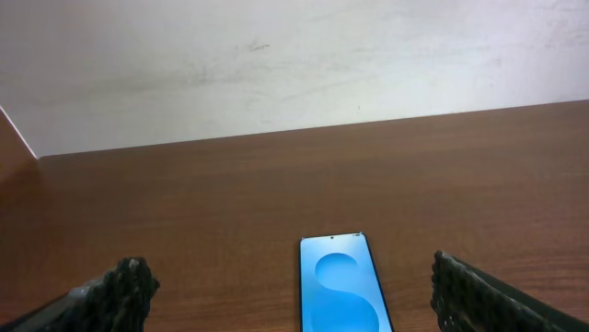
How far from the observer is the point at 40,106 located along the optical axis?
1.931ft

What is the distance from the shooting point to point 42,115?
1.961 ft

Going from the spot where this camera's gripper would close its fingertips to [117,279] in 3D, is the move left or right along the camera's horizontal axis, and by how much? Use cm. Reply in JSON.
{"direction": "left", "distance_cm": 4.6}

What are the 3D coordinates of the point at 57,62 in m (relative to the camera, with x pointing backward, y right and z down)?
(-0.547, -0.440, -0.193)

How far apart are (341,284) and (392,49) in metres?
0.445

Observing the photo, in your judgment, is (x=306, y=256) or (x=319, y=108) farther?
(x=319, y=108)

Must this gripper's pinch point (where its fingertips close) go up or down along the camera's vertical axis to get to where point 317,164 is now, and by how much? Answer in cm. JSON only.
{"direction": "up", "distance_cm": 3.7}

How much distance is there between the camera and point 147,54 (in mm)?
544

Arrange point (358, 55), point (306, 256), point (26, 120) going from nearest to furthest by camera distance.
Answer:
point (306, 256), point (358, 55), point (26, 120)

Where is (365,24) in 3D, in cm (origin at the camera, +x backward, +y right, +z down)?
(-52.8, 12.5, -25.2)

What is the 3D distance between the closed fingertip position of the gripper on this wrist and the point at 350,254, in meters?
0.227

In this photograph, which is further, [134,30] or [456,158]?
[134,30]

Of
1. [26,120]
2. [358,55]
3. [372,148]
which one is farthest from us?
[26,120]

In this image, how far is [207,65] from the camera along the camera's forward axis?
0.556 meters

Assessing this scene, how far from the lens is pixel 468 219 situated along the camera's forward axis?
346mm

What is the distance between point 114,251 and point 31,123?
44.4 cm

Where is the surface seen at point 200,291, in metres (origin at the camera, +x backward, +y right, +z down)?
(-0.298, -0.095, 0.125)

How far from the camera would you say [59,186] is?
1.696ft

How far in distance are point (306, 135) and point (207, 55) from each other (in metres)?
0.237

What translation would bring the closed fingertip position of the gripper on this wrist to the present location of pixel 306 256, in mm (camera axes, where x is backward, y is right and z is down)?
(-217, 13, 60)

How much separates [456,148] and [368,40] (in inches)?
9.64

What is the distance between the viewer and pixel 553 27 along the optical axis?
535 millimetres

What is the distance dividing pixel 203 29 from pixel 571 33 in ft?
2.186

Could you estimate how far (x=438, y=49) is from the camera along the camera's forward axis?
0.550 metres

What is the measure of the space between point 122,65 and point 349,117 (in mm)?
446

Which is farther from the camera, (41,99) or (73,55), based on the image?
(41,99)

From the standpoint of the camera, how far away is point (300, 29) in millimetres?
529
